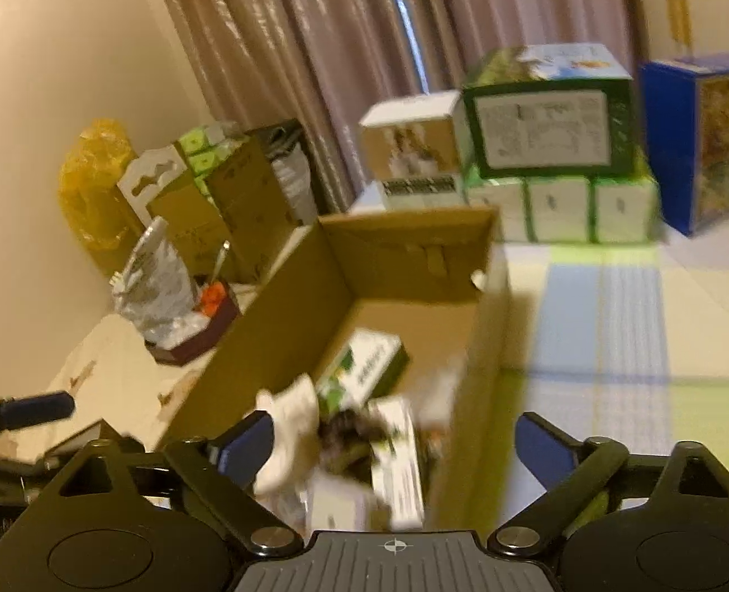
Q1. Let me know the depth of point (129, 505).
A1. Estimated at 6 cm.

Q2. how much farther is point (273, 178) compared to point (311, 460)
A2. Around 113 cm, I think.

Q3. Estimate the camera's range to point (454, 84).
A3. Depth: 136 cm.

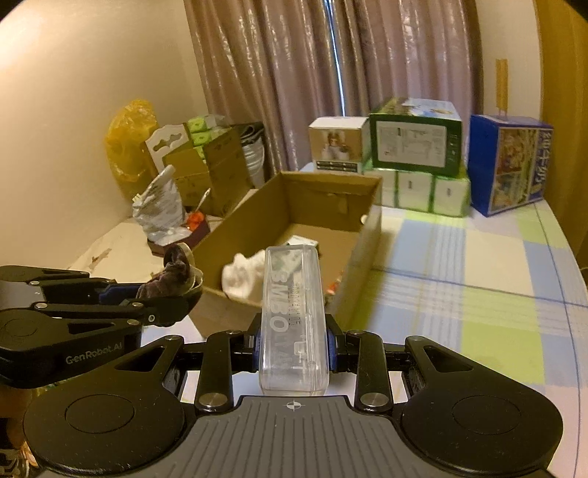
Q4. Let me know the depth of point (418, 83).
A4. Estimated at 116 cm.

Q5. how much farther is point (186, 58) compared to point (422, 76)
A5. Around 42 cm, I think.

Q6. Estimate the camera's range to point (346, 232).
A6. Depth: 57 cm.

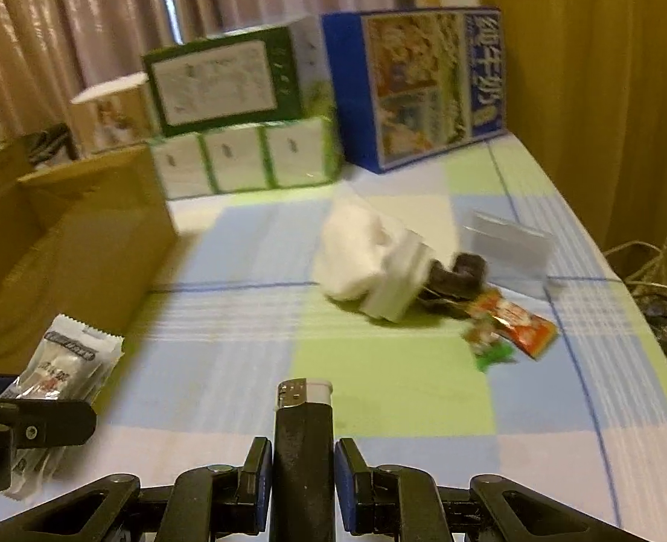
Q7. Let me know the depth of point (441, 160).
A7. Estimated at 65 cm.

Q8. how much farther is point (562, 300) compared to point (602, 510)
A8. Around 17 cm, I think.

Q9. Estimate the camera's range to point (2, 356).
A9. Depth: 23 cm.

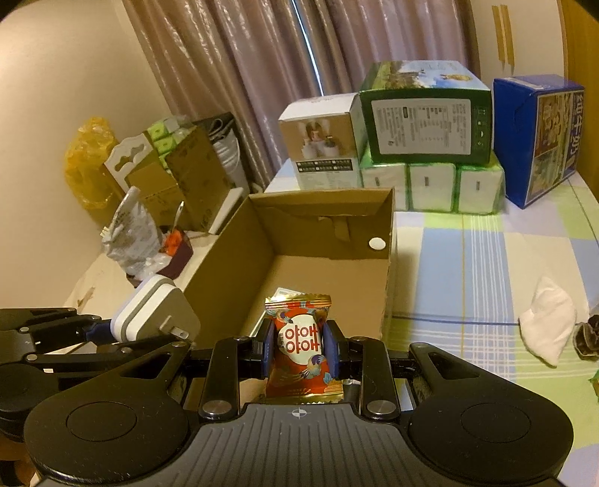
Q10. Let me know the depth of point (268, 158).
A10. Estimated at 167 cm.

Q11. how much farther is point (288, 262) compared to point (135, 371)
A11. Around 40 cm, I think.

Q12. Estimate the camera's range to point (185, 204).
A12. Depth: 110 cm.

